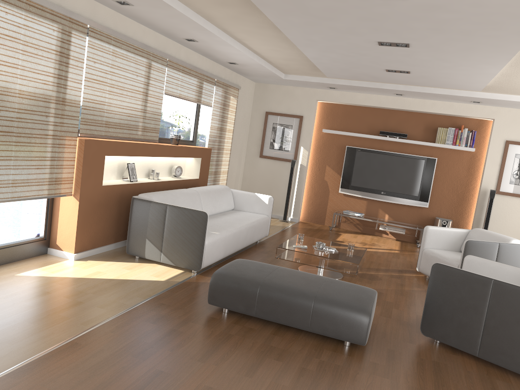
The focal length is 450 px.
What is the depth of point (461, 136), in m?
7.689
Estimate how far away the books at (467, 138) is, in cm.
768.1
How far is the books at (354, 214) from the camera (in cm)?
821.7
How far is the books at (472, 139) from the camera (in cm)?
765.3
